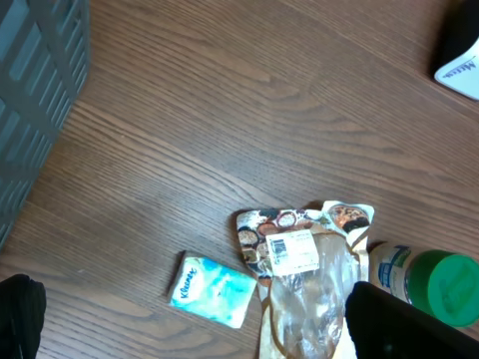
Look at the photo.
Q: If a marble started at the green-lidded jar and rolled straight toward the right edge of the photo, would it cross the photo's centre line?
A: no
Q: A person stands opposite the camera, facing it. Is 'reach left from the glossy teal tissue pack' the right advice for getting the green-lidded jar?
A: yes
